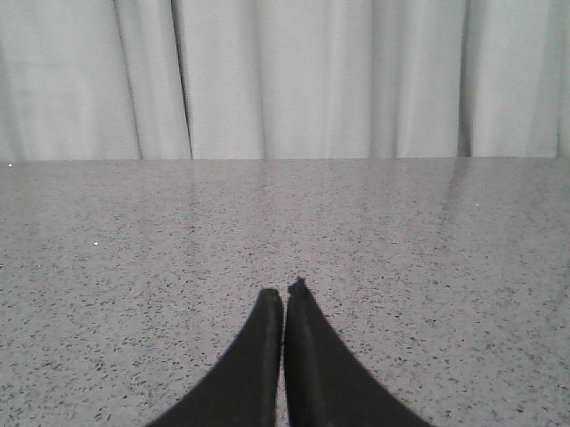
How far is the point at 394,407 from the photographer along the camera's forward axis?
6.7cm

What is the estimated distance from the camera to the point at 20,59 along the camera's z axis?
569 mm

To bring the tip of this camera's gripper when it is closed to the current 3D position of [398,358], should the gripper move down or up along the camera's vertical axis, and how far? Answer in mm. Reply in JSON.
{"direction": "down", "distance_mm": 59}

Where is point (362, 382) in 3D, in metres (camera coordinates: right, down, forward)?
(0.013, 0.031, 0.074)

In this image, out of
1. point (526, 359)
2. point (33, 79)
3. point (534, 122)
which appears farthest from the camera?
point (534, 122)

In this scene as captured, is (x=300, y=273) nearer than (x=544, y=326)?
No

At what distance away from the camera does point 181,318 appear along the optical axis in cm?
28.6

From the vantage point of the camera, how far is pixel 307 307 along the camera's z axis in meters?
0.101

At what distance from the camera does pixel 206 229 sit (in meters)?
0.415

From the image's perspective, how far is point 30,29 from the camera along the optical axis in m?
0.556

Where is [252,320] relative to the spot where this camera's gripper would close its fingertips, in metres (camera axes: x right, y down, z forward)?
(-0.007, -0.006, -0.021)

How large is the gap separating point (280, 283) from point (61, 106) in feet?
1.432

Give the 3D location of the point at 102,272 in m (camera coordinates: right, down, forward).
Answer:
(-0.141, 0.059, 0.341)

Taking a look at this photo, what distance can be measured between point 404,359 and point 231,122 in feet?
1.437

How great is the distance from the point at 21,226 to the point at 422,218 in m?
0.389

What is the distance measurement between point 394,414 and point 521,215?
1.461ft

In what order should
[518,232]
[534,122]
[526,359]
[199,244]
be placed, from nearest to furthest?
[526,359] < [199,244] < [518,232] < [534,122]

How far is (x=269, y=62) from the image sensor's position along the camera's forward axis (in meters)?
0.620

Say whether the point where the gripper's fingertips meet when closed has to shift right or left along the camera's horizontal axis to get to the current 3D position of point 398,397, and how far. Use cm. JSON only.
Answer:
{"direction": "right", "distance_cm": 5.7}

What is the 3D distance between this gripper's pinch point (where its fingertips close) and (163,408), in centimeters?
13.7

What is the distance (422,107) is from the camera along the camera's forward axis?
0.626m

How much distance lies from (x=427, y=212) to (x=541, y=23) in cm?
34.4

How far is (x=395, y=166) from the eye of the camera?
2.000 feet

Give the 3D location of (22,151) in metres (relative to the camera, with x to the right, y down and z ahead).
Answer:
(-0.363, -0.061, 0.613)

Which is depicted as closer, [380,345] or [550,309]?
[380,345]

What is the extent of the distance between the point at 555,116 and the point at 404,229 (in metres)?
0.402

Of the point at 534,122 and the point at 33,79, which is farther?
the point at 534,122
